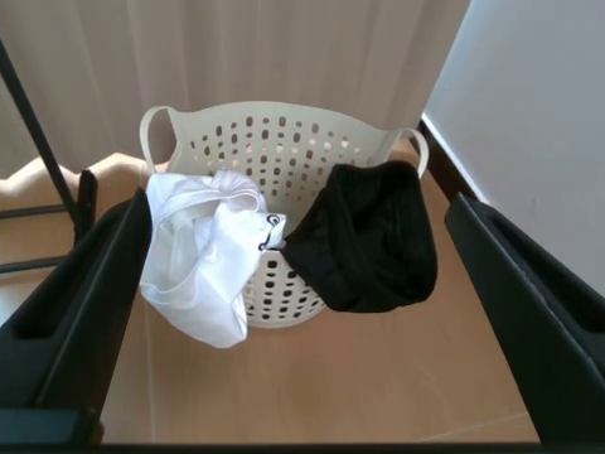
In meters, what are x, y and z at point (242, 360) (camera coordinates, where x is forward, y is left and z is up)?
(0.827, 0.121, -0.270)

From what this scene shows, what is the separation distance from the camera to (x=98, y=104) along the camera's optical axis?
0.982 meters

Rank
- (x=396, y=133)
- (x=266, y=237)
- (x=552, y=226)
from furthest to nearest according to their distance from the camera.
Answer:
(x=552, y=226), (x=396, y=133), (x=266, y=237)

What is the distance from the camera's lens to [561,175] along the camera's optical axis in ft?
2.823

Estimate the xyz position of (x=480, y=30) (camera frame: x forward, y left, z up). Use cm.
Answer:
(99.4, -41.7, 46.0)

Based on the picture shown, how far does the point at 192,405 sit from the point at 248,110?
1.945 feet

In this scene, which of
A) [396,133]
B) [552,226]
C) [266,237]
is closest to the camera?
[266,237]

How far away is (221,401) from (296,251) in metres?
0.376

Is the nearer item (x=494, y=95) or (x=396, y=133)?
(x=396, y=133)

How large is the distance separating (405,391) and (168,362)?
18.70 inches

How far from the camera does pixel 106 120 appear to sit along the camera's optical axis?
102.1cm

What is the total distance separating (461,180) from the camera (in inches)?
44.52

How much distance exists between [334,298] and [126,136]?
2.488 ft

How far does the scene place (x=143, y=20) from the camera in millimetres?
824

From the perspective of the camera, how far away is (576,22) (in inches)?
30.70

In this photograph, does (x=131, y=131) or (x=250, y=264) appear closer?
(x=250, y=264)

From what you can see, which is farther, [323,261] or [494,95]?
[494,95]

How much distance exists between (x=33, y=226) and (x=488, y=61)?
3.808 feet

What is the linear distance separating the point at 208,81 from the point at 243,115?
0.632 feet

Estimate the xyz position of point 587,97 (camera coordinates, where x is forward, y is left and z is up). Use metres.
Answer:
(0.785, -0.518, 0.235)

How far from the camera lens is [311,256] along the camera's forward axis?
0.586 metres

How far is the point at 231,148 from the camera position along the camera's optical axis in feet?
2.880

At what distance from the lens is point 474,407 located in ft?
2.724
